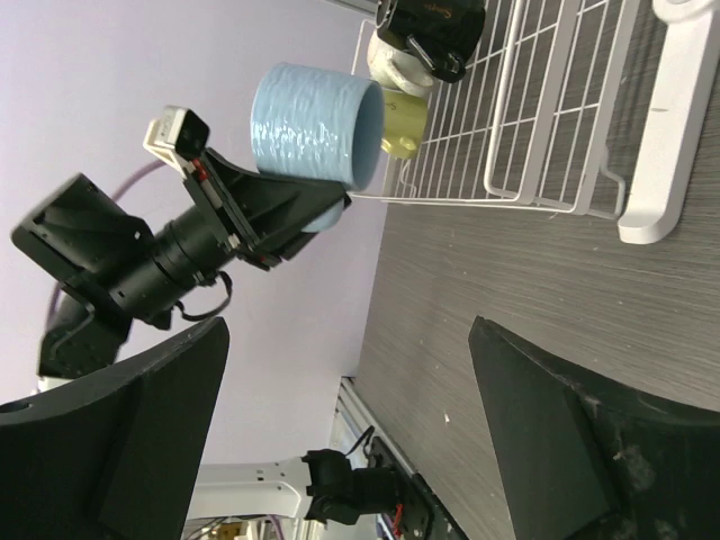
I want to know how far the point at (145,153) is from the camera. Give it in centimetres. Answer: I'd estimate 74.2 cm.
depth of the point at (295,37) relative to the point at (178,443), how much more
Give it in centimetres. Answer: Depth difference is 66.9 cm.
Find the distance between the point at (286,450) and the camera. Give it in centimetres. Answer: 93.8 cm.
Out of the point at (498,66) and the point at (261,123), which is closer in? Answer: The point at (261,123) is closer.
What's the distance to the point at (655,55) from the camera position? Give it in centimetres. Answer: Somewhere near 35.4 cm.
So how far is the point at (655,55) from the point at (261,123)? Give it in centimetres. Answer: Approximately 32.1 cm.
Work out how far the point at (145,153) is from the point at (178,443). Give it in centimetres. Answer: 74.6 cm
